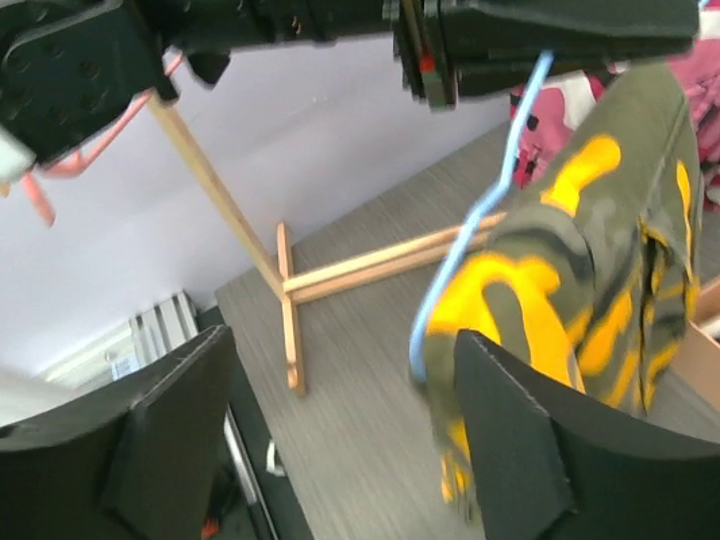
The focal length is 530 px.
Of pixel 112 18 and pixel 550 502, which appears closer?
pixel 550 502

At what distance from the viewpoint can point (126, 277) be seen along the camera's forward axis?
28.31 inches

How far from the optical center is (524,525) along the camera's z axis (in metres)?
0.088

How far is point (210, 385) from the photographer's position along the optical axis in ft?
0.399

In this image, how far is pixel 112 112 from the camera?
216 mm

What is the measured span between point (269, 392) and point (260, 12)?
0.494 meters

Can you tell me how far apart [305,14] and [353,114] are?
0.510 meters

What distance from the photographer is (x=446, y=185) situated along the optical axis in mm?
759

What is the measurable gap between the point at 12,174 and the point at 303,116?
48.5cm

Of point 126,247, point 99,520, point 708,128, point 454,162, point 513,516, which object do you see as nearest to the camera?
point 99,520

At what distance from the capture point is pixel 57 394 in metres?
0.392

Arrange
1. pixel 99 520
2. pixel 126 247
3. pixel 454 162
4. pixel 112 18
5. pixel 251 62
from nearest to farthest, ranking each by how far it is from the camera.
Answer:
pixel 99 520
pixel 112 18
pixel 251 62
pixel 126 247
pixel 454 162

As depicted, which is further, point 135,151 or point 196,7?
point 135,151

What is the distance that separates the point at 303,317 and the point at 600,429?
0.621 m

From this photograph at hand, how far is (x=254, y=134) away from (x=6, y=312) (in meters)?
0.395

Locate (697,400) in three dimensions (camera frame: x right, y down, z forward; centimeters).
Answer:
(31.7, 12.2, 49.5)

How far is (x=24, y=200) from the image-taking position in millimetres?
593

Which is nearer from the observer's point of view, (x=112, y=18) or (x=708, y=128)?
(x=112, y=18)

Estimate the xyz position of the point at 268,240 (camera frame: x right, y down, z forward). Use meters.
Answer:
(-0.134, -0.042, 0.772)

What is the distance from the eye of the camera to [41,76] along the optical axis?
0.197 meters

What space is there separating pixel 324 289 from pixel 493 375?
0.574m

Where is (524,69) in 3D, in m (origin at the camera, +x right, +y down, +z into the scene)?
(0.060, -0.073, 0.192)

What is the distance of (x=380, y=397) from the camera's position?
587 mm
